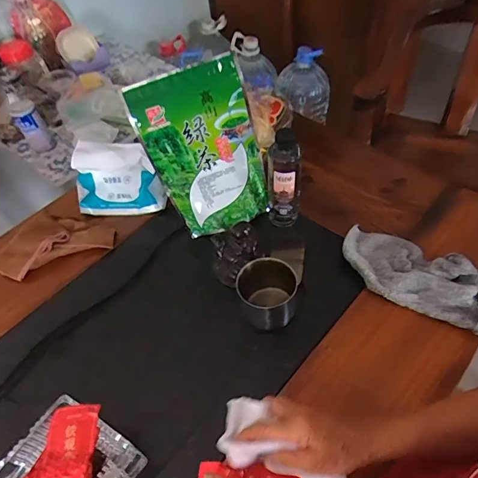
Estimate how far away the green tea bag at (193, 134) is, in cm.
62.5
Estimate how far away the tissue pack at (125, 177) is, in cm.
70.6
